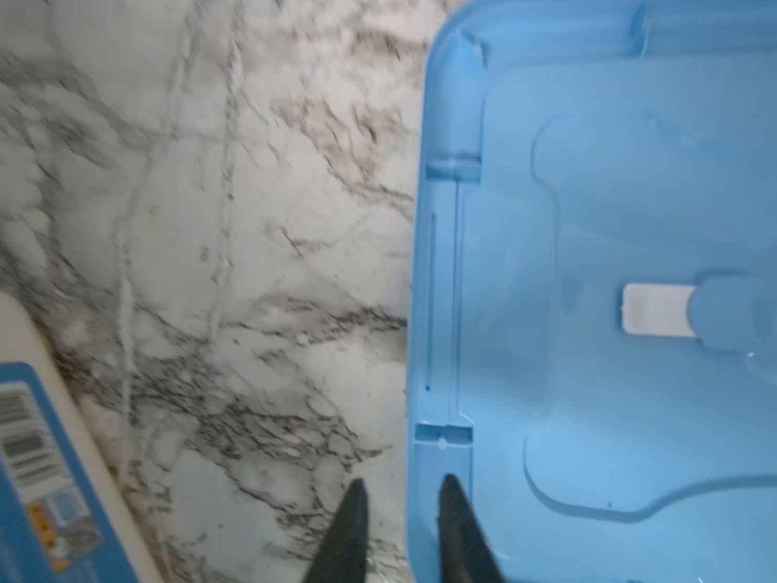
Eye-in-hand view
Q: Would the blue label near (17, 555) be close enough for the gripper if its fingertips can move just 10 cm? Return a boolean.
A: False
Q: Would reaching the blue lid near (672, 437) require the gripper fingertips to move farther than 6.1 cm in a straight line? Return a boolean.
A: True
